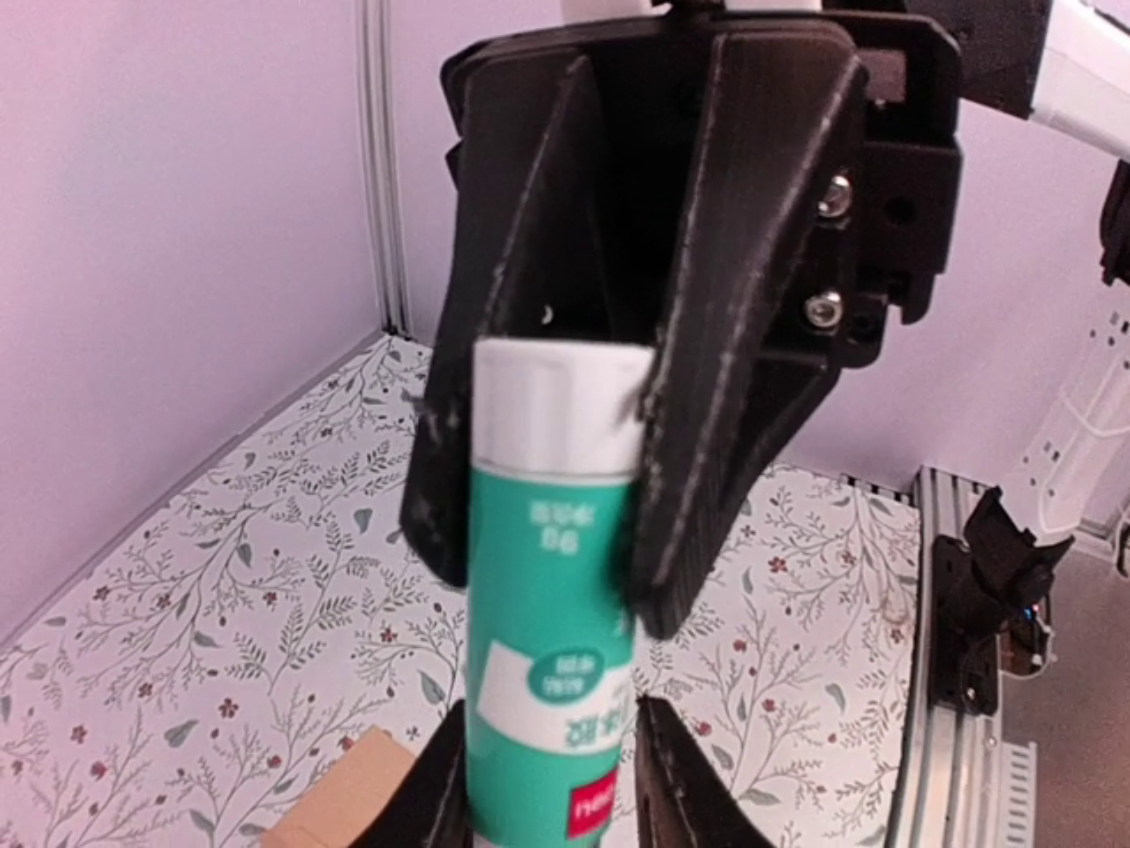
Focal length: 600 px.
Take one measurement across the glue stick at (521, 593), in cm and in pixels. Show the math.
True size ≈ 1.7 cm
Endpoints: (467, 591), (623, 598)
Size in the image = √((623 − 467)² + (598 − 591)²) = 156 px
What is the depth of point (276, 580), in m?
0.472
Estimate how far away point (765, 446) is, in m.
0.092
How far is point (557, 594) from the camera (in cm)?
5.7
